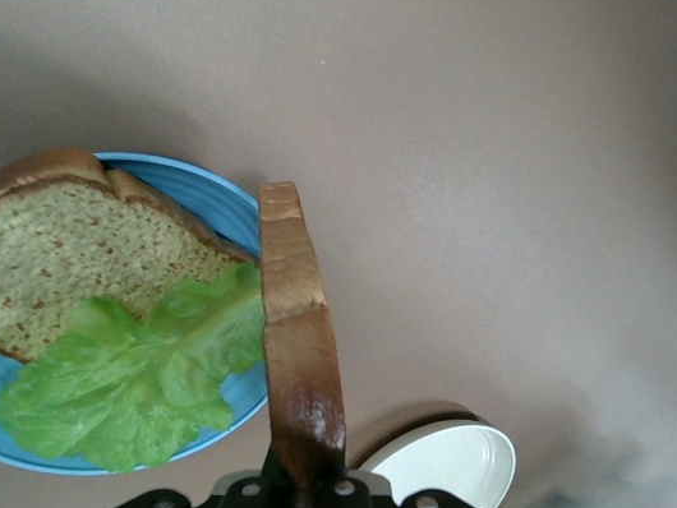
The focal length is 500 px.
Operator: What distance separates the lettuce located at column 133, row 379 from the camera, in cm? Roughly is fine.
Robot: 27 cm
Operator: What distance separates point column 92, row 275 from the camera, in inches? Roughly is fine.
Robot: 9 in
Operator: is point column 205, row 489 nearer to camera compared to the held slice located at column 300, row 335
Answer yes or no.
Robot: no
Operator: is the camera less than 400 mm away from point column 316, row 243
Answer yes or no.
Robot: yes
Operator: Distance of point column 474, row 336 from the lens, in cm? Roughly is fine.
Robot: 41 cm
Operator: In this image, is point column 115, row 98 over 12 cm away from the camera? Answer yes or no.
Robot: yes
